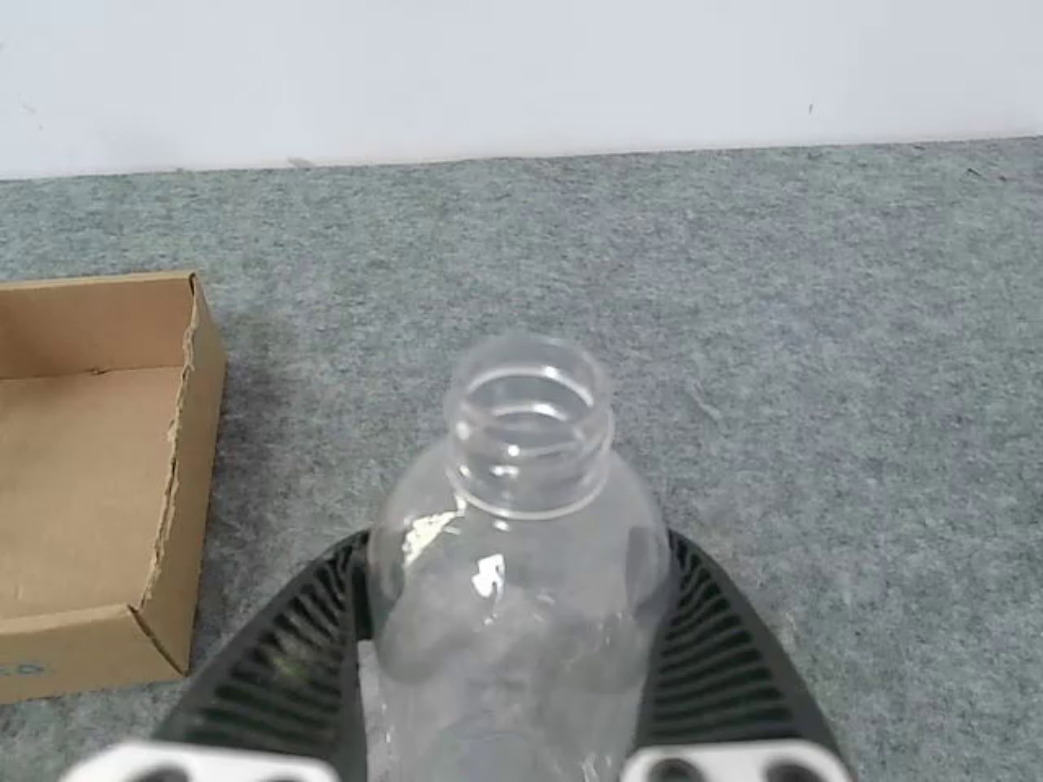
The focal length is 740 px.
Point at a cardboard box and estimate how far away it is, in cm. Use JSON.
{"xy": [110, 359], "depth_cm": 31.7}
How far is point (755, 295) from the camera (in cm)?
34.8
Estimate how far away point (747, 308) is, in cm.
34.3
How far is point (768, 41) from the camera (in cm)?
39.4
